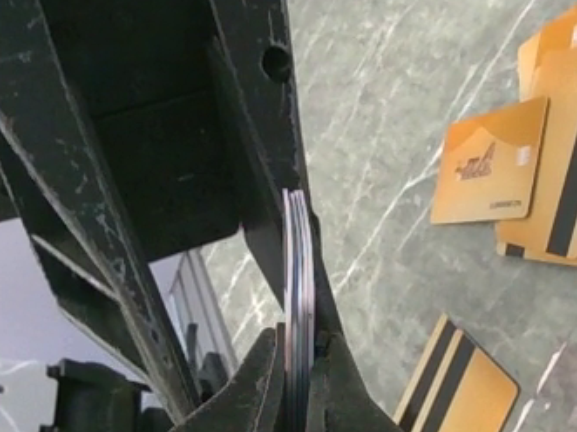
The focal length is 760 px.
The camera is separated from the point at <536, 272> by 30.9 centimetres.
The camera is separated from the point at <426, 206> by 40.1 centimetres.
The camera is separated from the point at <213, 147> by 21.9 centimetres.
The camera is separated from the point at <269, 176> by 18.4 centimetres.
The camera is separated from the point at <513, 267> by 32.3 centimetres.
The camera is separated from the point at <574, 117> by 30.2 centimetres.
